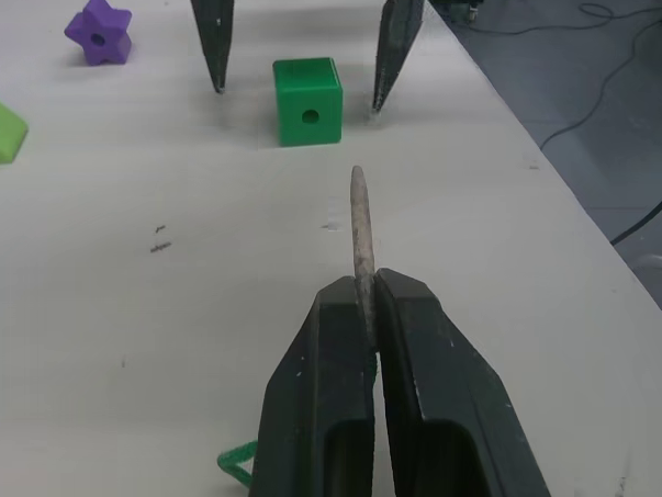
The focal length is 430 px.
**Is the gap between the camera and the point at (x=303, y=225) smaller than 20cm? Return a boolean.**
True

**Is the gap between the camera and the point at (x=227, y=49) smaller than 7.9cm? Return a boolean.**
False

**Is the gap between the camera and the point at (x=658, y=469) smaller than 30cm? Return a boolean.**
True

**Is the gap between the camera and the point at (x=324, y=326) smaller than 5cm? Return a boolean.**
False

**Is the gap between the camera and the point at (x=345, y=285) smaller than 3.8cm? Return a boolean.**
False

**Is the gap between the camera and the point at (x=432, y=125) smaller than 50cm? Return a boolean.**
True

